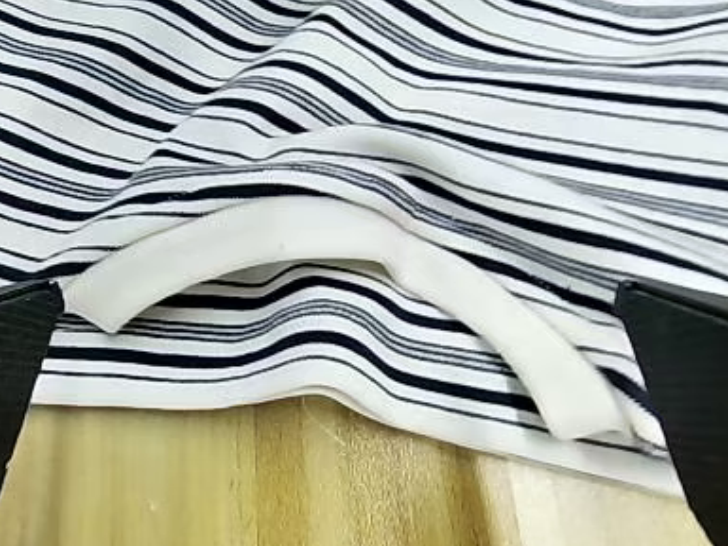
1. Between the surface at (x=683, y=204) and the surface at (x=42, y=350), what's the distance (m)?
0.164
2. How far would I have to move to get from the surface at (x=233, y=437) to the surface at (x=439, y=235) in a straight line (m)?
0.077
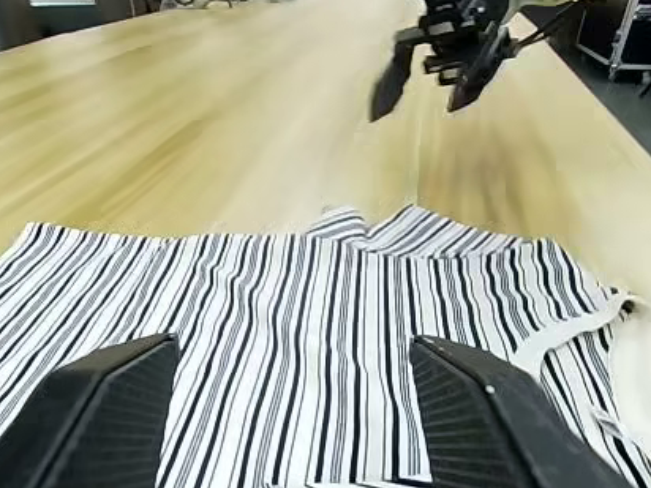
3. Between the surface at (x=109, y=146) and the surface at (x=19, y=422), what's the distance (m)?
0.570
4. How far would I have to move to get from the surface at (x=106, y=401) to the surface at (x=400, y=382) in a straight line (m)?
0.207
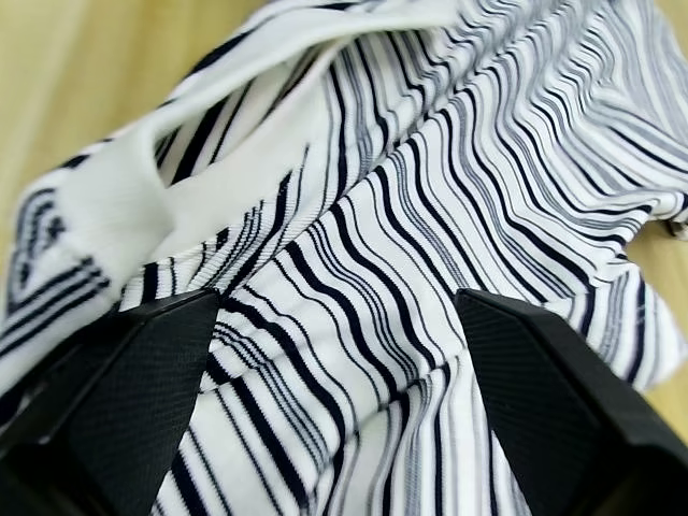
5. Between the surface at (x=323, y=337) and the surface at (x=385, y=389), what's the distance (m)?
0.030
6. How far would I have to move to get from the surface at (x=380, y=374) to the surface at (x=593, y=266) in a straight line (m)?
0.122
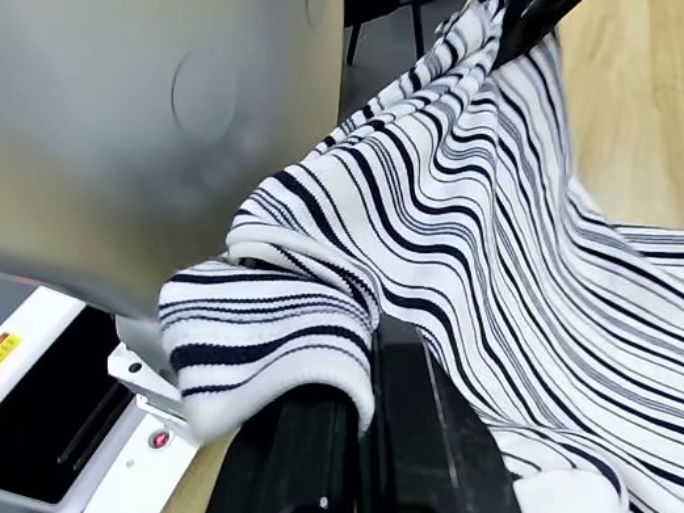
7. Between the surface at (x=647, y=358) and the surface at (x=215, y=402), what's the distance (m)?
0.205
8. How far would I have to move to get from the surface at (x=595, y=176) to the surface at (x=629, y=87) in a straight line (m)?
0.129
